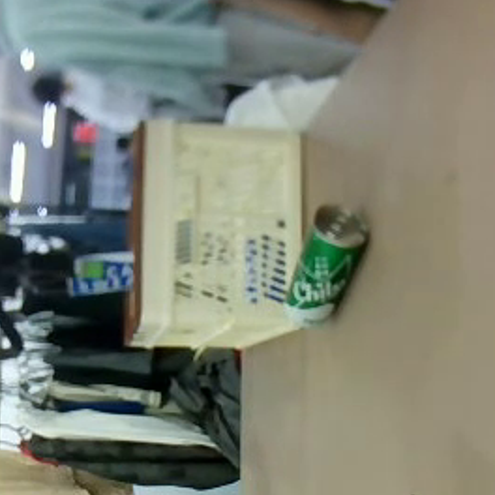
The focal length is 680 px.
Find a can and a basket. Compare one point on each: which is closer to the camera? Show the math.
Can: pixel (336, 242), depth ≈ 60.9 cm
Basket: pixel (220, 201), depth ≈ 81.1 cm
Depths: 60.9 < 81.1
Answer: can
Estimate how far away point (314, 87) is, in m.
1.91
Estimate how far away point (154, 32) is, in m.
1.69
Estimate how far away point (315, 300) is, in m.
0.68
